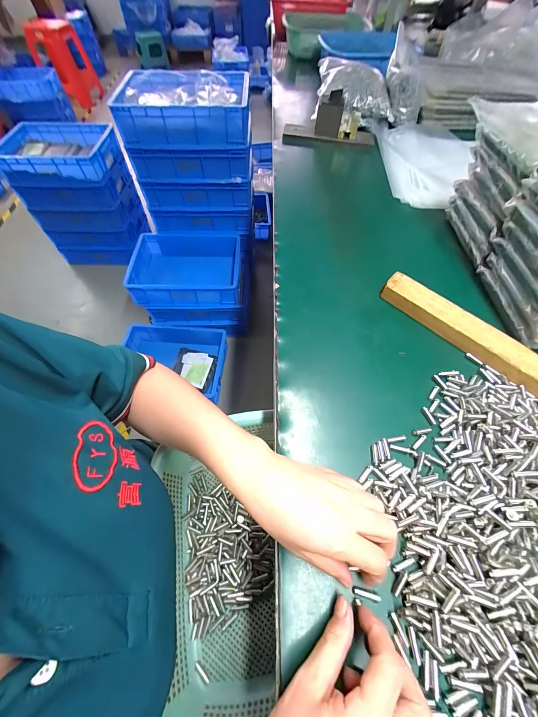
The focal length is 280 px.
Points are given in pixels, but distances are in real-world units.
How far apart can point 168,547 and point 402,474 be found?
8.69 inches

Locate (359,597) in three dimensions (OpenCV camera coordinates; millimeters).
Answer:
(76, 199, 234)

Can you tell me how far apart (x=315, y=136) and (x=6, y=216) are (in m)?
1.995

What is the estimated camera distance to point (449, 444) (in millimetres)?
300

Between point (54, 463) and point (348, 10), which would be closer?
point (54, 463)

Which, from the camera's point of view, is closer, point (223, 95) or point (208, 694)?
point (208, 694)

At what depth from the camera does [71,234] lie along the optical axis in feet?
4.434

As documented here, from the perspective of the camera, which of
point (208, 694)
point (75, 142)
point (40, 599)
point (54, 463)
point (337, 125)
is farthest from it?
point (75, 142)

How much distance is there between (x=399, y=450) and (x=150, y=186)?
1.151 meters

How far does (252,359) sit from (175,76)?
1105mm

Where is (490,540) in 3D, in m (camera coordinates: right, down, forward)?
(0.191, 0.157, 0.243)

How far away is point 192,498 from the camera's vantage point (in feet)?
1.306

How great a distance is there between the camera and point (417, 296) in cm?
38.4

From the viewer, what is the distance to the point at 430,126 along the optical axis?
68.4 centimetres

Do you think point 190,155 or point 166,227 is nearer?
point 190,155

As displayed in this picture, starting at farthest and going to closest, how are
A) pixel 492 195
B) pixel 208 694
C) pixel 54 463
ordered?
pixel 492 195, pixel 208 694, pixel 54 463

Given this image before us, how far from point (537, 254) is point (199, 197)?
103.8cm

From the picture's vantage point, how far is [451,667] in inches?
8.38

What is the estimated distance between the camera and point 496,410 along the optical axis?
0.309 meters

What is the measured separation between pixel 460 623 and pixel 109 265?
1.772 meters

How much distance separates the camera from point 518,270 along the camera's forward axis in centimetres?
36.6

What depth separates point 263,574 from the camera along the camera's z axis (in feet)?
1.130

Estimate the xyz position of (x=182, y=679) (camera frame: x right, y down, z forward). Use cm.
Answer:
(-9.0, 33.2, 29.1)
